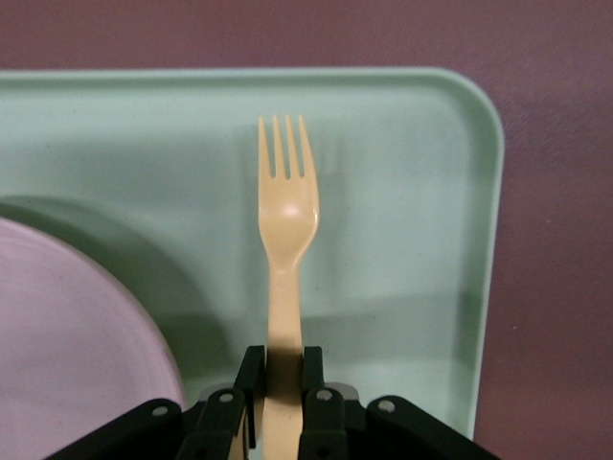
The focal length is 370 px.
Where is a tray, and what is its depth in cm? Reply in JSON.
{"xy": [130, 165], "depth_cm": 16.5}
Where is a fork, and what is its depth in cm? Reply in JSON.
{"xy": [288, 195], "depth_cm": 15.2}
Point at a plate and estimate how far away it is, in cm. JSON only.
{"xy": [86, 356], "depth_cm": 18.3}
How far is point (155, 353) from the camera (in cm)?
17.8
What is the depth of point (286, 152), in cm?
16.1
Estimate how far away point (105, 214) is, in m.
0.169
